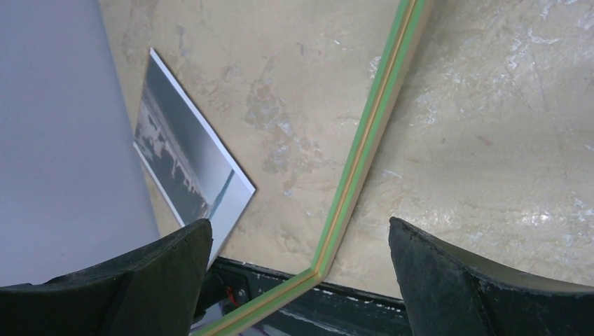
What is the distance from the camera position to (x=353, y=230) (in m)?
0.404

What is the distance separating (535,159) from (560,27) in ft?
0.341

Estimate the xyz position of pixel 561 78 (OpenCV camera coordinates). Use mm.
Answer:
(203, -73, 236)

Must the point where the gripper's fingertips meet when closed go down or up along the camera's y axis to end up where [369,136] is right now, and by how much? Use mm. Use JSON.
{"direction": "up", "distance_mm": 65}

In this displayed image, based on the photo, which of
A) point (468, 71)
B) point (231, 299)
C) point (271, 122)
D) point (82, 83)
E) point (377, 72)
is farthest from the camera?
point (82, 83)

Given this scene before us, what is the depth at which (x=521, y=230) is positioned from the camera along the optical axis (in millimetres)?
277

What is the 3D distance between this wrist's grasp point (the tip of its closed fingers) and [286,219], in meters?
0.344

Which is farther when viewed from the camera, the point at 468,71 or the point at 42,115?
the point at 42,115

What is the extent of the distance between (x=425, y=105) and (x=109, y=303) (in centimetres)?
30.8

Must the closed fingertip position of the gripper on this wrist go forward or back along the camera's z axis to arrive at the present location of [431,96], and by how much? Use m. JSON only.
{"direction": "forward", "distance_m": 0.153}

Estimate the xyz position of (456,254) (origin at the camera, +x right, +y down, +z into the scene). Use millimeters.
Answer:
(48, 26, 94)

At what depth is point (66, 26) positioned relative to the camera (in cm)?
72.9

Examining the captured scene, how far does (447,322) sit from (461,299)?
1.3cm

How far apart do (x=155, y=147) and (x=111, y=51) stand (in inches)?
12.10

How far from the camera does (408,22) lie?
0.283m

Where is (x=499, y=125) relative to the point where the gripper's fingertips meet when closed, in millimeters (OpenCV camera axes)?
(178, -68, 122)

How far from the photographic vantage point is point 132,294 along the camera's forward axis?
7.7cm

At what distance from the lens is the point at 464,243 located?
1.031 ft

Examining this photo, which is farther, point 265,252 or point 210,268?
point 210,268

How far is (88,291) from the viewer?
62mm

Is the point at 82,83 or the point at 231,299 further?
the point at 82,83

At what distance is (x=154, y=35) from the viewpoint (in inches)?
24.44

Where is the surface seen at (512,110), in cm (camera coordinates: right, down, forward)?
(18.2, -5.3, 26.1)

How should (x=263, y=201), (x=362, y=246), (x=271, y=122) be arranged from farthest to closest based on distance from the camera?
(x=263, y=201)
(x=271, y=122)
(x=362, y=246)

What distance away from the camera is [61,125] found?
711 mm

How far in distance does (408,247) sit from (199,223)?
0.284 feet

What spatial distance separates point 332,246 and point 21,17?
33.07 inches
